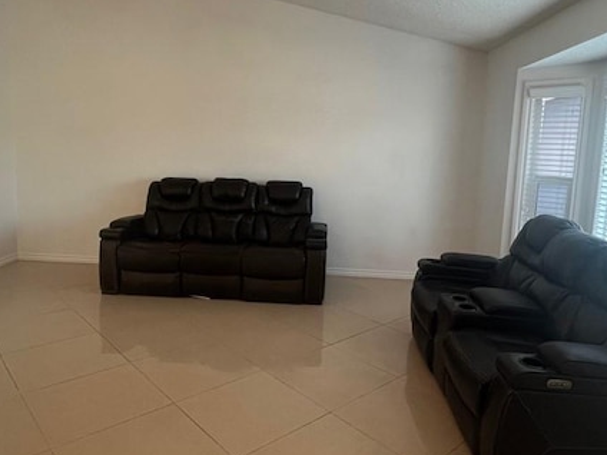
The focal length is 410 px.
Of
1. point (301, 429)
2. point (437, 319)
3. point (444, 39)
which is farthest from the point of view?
point (444, 39)

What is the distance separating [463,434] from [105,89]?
182 inches

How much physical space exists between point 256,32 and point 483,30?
231 centimetres

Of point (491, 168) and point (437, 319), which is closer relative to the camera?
point (437, 319)

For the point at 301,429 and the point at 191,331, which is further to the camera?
the point at 191,331

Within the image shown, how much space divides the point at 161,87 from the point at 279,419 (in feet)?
12.2

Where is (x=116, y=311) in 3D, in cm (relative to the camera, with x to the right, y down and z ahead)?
(-156, 69, 353)

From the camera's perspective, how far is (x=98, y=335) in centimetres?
309

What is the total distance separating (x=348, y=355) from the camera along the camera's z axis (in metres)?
2.93

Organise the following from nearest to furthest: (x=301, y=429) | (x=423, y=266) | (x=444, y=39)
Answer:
(x=301, y=429)
(x=423, y=266)
(x=444, y=39)

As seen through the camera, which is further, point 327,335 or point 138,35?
point 138,35

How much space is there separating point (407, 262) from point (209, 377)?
2844 mm

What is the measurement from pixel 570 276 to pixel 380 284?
90.9 inches

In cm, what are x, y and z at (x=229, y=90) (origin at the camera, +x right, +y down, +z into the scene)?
(-81, -153, 446)

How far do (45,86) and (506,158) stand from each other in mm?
4990

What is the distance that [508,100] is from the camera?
154 inches

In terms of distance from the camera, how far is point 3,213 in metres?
4.60

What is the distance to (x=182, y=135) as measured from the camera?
4.56m

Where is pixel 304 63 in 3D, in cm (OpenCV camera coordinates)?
(1, -181, 437)

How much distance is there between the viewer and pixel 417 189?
15.1ft

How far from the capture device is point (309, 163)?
456cm

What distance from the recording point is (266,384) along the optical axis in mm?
2535

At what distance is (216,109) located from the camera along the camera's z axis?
4.50 meters
